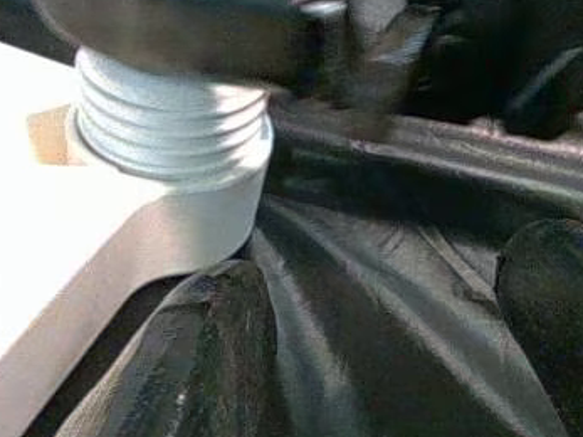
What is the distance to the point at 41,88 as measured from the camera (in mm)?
192

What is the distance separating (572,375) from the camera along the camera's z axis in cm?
7.9

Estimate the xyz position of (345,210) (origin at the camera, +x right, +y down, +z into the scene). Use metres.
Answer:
(0.018, -0.003, 0.225)

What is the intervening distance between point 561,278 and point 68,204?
0.114 m

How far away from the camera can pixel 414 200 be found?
0.233 m

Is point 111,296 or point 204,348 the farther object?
point 111,296

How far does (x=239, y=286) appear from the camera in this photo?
0.295ft

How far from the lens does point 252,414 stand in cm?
9.0

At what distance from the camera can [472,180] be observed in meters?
0.242

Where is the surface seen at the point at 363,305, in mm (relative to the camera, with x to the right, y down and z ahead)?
(21, 24, 195)

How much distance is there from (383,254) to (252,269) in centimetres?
11.7

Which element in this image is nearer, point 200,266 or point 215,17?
point 215,17

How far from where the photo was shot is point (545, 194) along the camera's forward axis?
243 mm

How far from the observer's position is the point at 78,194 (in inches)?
6.37

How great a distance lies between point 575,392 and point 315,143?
176mm

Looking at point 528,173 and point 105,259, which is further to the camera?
point 528,173

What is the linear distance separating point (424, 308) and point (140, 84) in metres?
0.103

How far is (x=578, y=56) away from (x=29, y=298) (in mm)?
110

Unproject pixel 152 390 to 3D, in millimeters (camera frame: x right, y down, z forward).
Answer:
(-13, 16, 67)

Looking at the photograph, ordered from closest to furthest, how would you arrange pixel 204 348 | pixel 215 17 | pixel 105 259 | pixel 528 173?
1. pixel 204 348
2. pixel 215 17
3. pixel 105 259
4. pixel 528 173

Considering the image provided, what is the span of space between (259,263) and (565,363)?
128 millimetres

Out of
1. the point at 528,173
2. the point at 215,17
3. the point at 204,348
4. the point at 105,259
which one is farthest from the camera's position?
the point at 528,173

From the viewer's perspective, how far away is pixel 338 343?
0.182 meters
